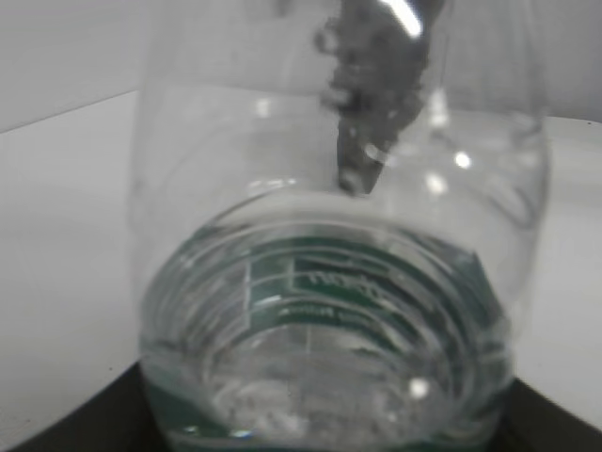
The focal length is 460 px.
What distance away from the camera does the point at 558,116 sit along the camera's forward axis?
1.772ft

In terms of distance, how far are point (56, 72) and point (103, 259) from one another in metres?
0.310

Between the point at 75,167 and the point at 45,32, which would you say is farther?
the point at 45,32

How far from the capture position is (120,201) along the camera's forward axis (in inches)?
11.82

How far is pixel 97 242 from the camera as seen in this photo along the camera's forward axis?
0.255 meters

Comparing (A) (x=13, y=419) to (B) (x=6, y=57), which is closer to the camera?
(A) (x=13, y=419)

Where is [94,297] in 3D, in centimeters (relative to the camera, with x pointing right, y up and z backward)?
(-9.5, -4.0, -21.4)

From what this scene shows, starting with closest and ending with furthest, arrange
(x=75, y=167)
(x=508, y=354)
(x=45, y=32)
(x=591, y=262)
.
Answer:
(x=508, y=354) < (x=591, y=262) < (x=75, y=167) < (x=45, y=32)

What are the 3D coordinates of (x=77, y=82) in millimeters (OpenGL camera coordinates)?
(-234, 134, -490)

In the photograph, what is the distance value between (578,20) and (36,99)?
0.554 meters

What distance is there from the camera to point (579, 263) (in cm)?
26.5

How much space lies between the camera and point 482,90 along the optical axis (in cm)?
48.5

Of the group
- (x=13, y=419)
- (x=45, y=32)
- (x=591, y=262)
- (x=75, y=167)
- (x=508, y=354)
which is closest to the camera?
(x=13, y=419)

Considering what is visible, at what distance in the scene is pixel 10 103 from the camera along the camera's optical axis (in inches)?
16.78

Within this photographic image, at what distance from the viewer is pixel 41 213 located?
0.916ft

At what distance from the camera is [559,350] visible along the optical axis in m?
0.201

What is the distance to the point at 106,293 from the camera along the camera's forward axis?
21.6 centimetres

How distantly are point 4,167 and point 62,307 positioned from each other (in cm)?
18.5

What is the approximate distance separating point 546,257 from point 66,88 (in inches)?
18.17

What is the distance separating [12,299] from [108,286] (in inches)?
1.55

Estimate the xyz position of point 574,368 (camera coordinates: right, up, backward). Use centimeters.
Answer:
(11.2, -6.5, -19.2)

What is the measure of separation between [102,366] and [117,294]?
1.78 inches

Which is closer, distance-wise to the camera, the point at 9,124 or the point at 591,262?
the point at 591,262
